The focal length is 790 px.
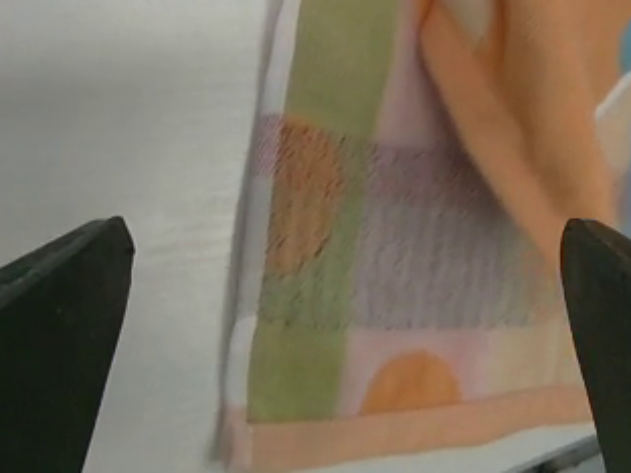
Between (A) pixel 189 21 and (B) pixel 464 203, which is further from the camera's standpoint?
(B) pixel 464 203

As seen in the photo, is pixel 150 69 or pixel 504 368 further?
pixel 504 368

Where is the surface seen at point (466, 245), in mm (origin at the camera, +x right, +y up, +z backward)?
(53, -3, -277)

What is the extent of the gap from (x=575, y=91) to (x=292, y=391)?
12.7cm

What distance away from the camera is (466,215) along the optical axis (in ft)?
0.90

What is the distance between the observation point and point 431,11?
0.810 ft

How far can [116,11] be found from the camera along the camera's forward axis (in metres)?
0.21

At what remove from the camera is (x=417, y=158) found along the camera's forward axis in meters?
0.26

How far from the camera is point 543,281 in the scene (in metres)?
0.30

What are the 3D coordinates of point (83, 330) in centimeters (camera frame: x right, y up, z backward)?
(-3.7, -1.5, -13.1)

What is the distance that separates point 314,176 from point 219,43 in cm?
5.0

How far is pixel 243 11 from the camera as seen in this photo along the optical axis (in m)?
0.22

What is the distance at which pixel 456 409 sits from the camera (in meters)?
0.29

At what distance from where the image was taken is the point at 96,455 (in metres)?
0.23

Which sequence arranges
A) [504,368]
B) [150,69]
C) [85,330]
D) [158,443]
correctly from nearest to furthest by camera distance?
[85,330] < [150,69] < [158,443] < [504,368]

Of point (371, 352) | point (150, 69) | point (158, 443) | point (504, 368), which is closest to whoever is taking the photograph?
point (150, 69)

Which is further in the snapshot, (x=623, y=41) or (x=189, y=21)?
(x=623, y=41)

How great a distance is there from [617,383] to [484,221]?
166 millimetres

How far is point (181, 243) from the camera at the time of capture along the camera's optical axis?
228 mm

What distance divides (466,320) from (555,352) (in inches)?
1.97

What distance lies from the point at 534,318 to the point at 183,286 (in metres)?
0.14

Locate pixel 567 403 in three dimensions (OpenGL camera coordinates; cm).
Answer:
(10.1, -6.7, -31.9)

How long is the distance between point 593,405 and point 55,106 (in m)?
0.15
